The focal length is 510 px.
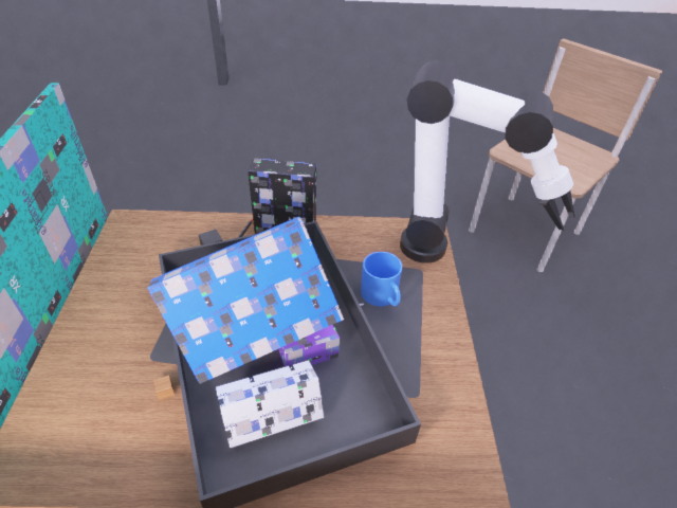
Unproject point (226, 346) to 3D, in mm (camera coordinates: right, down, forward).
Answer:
(-213, 177, 970)

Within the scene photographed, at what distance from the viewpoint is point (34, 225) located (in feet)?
3.65

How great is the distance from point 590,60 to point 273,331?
6.267 feet

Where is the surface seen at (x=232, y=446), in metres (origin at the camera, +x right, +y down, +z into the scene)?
(-0.195, 0.353, 0.933)

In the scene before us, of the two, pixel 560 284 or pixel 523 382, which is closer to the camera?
pixel 523 382

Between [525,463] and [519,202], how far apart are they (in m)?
1.46

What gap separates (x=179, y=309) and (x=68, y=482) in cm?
35.9

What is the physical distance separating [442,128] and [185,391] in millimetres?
755

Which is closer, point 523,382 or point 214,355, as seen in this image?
point 214,355

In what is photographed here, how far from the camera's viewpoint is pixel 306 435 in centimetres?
98.1

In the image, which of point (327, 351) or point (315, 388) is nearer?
point (315, 388)

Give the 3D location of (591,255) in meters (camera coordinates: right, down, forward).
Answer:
(1.225, 0.008, 2.456)

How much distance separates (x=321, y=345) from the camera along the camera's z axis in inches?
41.64

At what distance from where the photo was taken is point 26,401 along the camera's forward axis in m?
1.01

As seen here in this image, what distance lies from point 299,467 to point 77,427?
0.45 m

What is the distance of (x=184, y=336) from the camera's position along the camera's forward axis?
949 mm

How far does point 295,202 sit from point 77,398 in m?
0.66

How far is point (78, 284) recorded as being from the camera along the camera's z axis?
4.070 feet

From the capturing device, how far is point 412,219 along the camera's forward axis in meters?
1.28

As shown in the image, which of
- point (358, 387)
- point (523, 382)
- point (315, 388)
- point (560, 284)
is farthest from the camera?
point (560, 284)

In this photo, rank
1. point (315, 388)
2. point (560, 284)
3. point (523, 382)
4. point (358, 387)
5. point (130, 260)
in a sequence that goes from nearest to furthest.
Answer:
point (315, 388)
point (358, 387)
point (130, 260)
point (523, 382)
point (560, 284)

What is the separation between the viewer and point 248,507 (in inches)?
34.88

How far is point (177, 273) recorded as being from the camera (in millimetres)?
930
